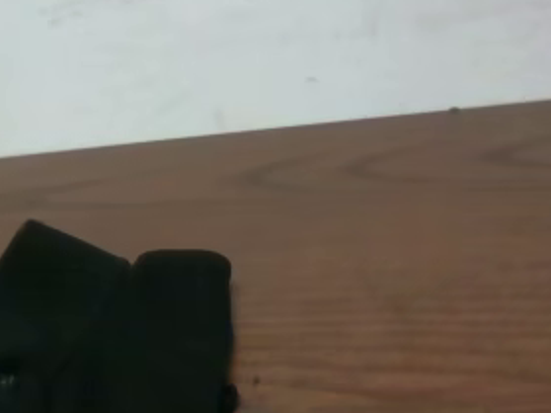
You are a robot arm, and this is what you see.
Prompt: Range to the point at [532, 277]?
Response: 15.5 inches

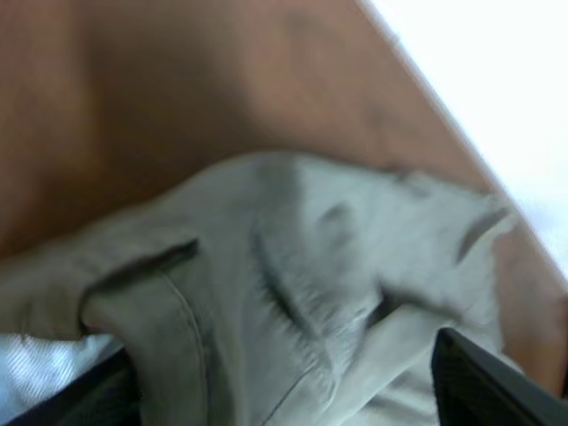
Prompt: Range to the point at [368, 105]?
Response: 13.9 inches

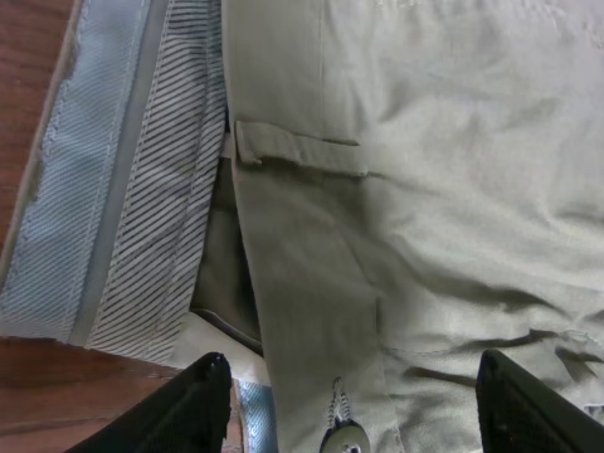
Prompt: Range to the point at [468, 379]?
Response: 6.1 inches

